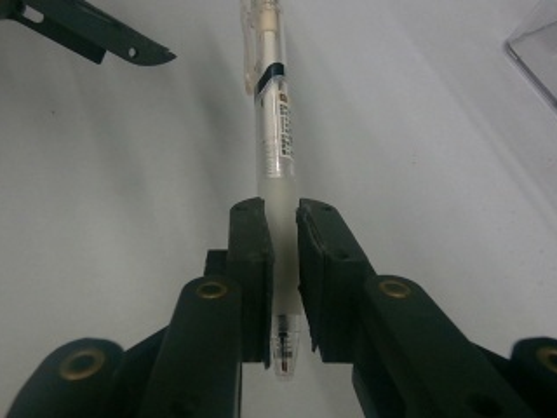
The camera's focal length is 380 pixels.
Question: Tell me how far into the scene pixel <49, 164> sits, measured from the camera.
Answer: It's about 16.6 cm away.

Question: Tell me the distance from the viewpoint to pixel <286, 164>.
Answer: Pixel <286, 164> sits about 9.7 cm away.

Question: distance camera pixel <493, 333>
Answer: Its depth is about 15.7 cm.

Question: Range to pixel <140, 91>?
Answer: It's 18.3 cm away.

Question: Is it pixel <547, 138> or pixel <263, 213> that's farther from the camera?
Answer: Pixel <547, 138> is farther.

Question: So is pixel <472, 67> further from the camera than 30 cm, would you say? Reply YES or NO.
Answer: NO

